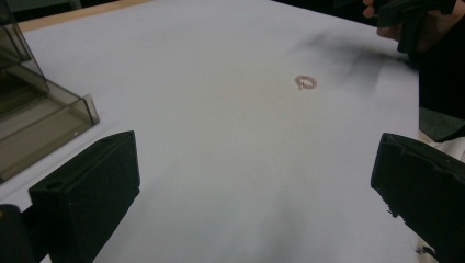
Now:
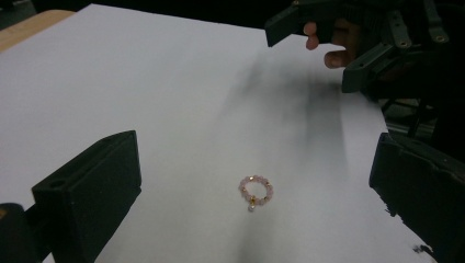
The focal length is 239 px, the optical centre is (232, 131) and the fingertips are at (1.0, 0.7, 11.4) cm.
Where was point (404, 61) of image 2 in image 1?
[426, 9]
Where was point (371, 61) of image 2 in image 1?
[399, 3]
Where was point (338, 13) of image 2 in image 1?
out of view
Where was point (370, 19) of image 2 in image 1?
out of view
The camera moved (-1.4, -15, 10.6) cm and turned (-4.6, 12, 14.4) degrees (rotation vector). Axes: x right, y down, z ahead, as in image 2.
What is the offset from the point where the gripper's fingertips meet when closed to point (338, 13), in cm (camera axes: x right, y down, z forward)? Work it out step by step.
Match in image 1: out of view, so can't triangulate
Depth ≈ 22.9 cm
Right of the camera ≈ 10.2 cm
Down from the camera ≈ -11.5 cm
Offset = (right, down, depth) − fingertips = (10.2, -11.5, 22.9) − (1.0, 0.7, 11.4) = (9.2, -12.2, 11.5) cm
Between the fingers? no
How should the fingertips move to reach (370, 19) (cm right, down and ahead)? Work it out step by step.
Match in image 1: out of view, so can't triangulate
Depth ≈ 20.9 cm
Right of the camera ≈ 12.2 cm
Down from the camera ≈ -10.0 cm
Offset = (right, down, depth) − fingertips = (12.2, -10.0, 20.9) − (1.0, 0.7, 11.4) = (11.2, -10.7, 9.5) cm
Between the fingers? no
